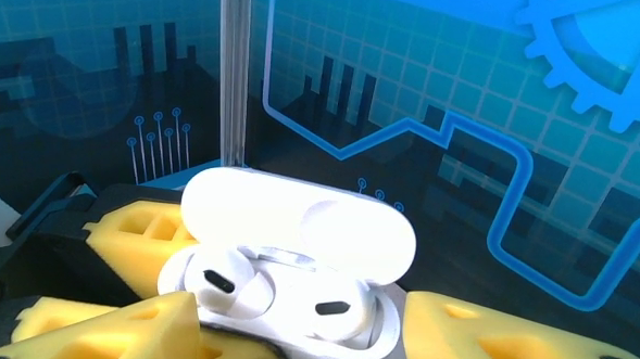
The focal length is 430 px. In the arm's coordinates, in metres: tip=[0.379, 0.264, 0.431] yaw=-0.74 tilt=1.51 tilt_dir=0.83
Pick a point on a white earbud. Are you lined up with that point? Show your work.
White earbud: pixel (225, 285)
Going straight down, the gripper lands at: (297, 330)
Gap right in the image ≈ -0.017 m
Gap up in the image ≈ 0.006 m
Image right, in the arm's axes = (cos(yaw), sin(yaw)) = (cos(-0.74), sin(-0.74)) = (0.738, -0.674)
Image up, in the arm's axes = (-sin(yaw), cos(yaw)) = (0.674, 0.738)
Move = gap right · image right + gap up · image up = -0.017 · (0.738, -0.674) + 0.006 · (0.674, 0.738) = (-0.009, 0.016) m
Goal = tip + move = (0.379, 0.264) + (-0.009, 0.016) = (0.370, 0.280) m
Distance to move = √((-0.009)² + 0.016²) = 0.018 m
Lined up (within 0.02 m)? 0.018 < 0.02, so yes
